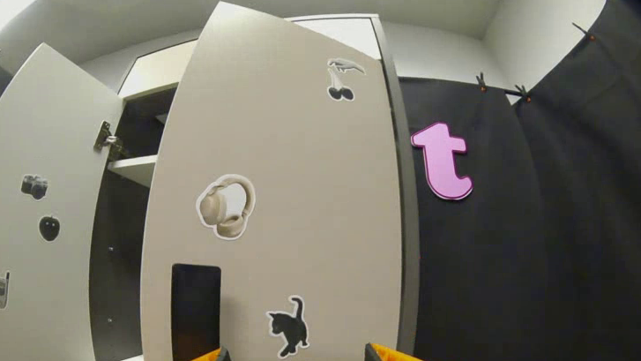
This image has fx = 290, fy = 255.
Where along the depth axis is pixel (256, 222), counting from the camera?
0.208 m
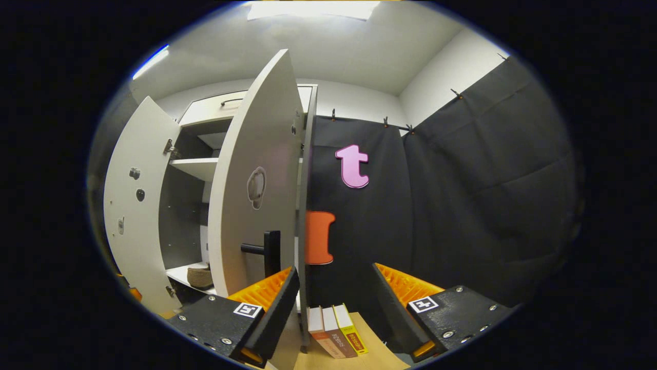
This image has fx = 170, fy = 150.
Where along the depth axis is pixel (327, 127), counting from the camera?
0.957 m
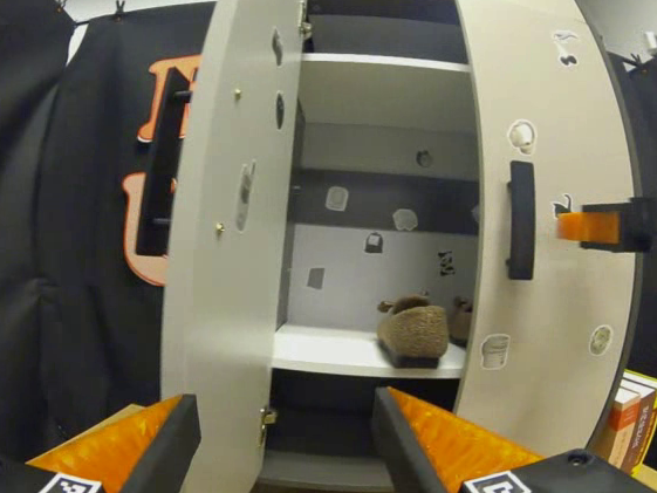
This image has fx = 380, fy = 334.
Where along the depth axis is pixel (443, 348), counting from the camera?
0.453 m
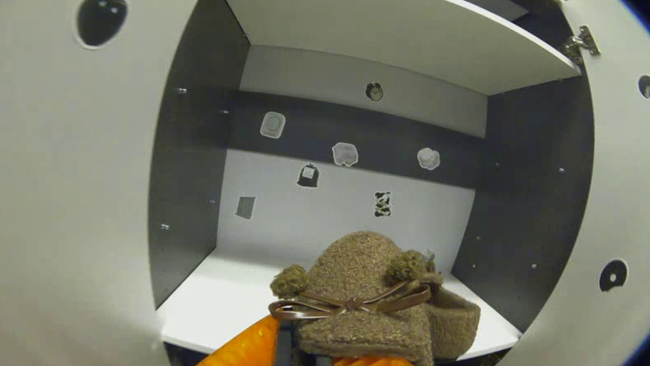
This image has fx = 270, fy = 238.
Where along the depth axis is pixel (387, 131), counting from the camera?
0.483 m
